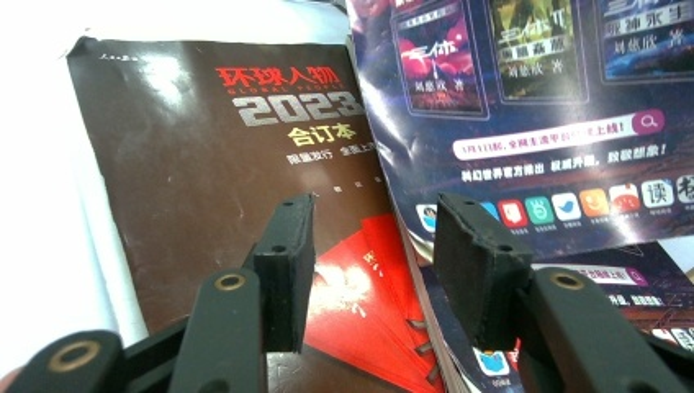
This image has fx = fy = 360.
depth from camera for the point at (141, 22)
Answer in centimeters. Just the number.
21.5
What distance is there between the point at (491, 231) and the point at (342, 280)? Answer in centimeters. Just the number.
7.6
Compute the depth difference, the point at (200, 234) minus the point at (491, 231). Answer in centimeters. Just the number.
5.5
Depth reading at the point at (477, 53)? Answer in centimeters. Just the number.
18.6
